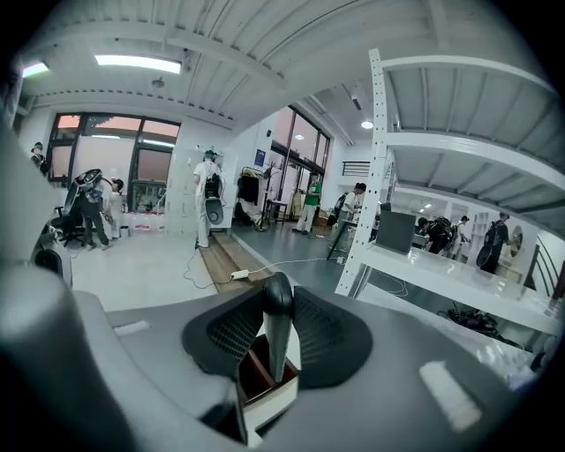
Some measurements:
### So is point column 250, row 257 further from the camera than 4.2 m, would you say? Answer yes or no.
no

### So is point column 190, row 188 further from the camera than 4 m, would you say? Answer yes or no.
no

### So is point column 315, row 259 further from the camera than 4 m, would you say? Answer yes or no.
no

